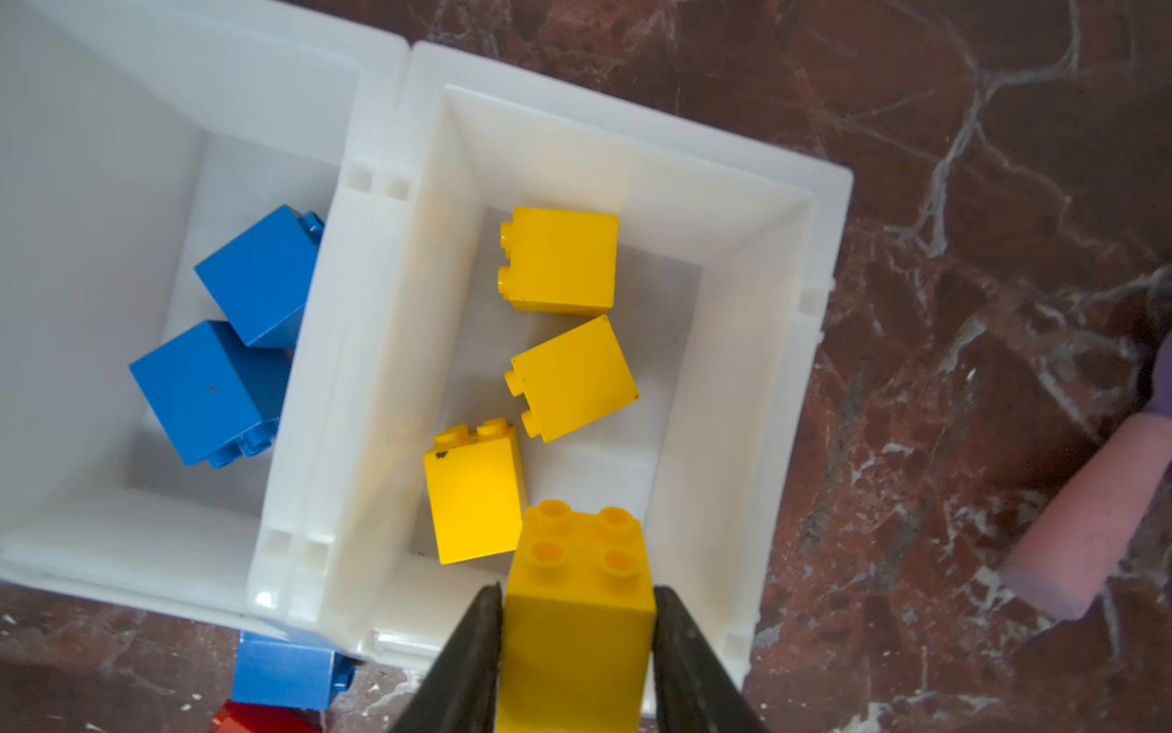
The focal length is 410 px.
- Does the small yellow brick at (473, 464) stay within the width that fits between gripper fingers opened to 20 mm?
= no
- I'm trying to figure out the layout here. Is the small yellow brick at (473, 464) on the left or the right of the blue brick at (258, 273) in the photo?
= right
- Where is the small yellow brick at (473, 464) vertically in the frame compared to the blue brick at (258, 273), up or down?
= down
